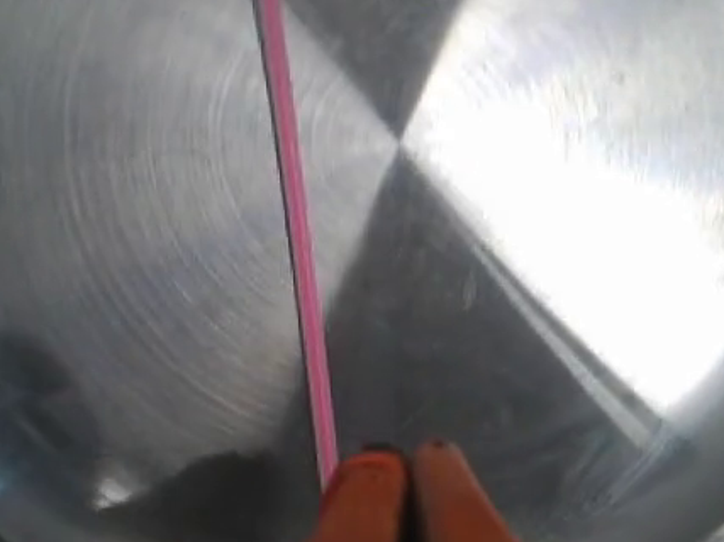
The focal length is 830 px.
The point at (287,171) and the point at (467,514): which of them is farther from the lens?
point at (287,171)
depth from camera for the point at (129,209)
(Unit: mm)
180
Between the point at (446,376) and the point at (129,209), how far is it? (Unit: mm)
80
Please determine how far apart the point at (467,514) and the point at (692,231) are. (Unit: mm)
134
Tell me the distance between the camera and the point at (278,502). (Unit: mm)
188
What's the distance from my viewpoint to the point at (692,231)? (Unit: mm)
201
